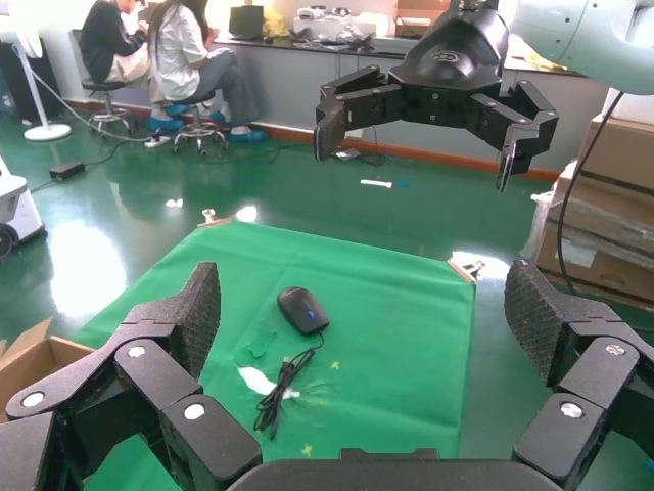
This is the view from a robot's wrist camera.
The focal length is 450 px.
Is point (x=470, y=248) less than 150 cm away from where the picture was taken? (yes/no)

No

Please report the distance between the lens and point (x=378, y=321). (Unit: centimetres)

About 73.1 cm

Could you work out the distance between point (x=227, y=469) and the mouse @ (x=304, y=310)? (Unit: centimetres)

About 65.5 cm

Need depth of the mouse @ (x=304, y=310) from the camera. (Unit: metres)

About 0.723 m

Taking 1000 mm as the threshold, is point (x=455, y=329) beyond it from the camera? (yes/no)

No

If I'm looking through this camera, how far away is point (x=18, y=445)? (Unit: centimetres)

About 8.0 cm

